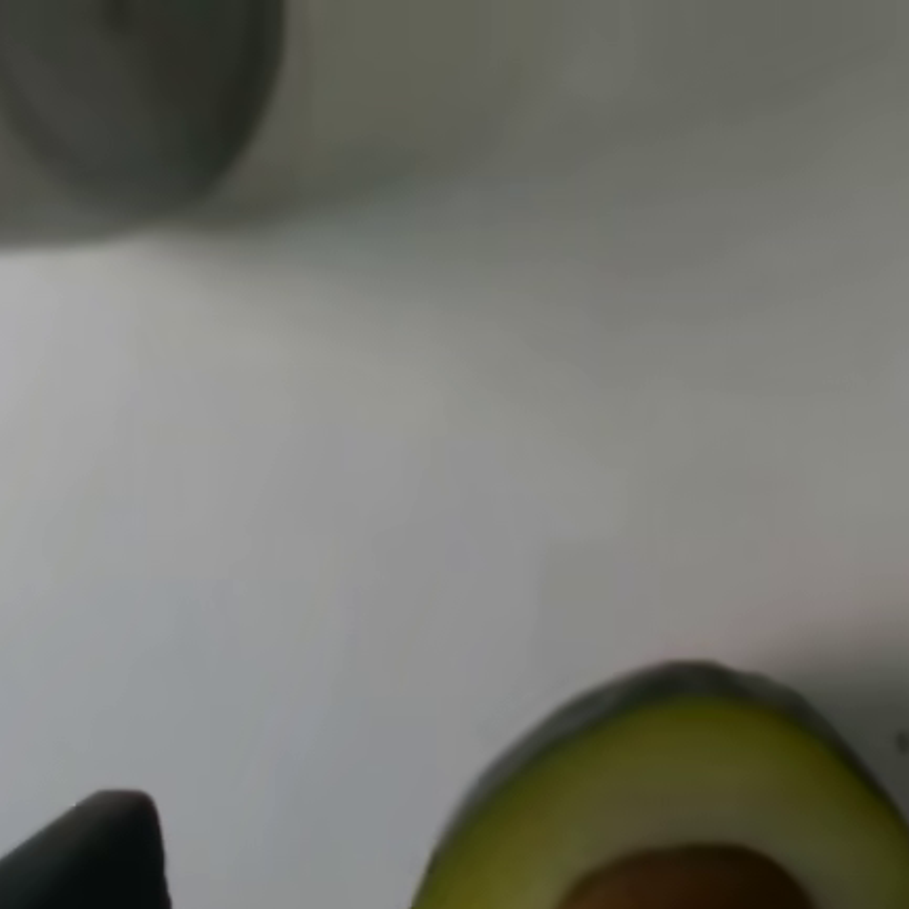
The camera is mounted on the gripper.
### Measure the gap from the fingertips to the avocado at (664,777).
0.021 m.

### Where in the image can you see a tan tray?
No tan tray in view, so I can't say.

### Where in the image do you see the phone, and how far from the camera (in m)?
I can't tell, because I don't see any phone.

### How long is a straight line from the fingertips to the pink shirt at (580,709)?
I'd need a view that shows the pink shirt, and this one doesn't.

